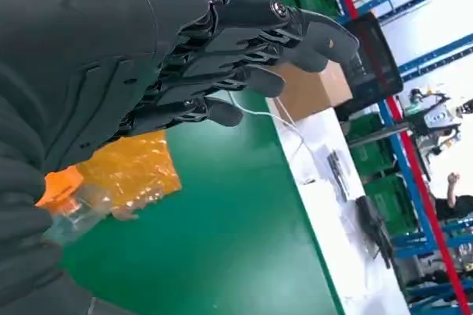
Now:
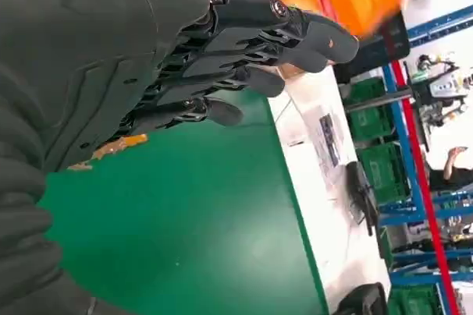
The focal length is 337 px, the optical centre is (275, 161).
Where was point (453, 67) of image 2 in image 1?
[445, 98]
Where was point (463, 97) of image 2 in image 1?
[457, 126]
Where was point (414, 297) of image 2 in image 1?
out of view
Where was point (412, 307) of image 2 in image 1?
out of view
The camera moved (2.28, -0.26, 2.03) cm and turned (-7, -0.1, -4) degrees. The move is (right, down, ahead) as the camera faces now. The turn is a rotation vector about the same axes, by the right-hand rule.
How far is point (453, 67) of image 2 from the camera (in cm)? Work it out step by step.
Match in image 1: (445, 98)
Lens distortion: small
With the camera's turn undone = (445, 98) rotated by (7, 0.1, 4) degrees = (456, 67)
Disparity in x = 456 - 453 = 3 px, too small to triangulate
Depth ≈ 208.1 cm
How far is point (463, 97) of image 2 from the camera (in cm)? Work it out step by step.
Match in image 1: (457, 126)
Lens distortion: small
With the camera's turn undone = (457, 126) rotated by (7, 0.1, 4) degrees = (465, 97)
Disparity in x = 465 - 463 = 2 px, too small to triangulate
Depth ≈ 211.1 cm
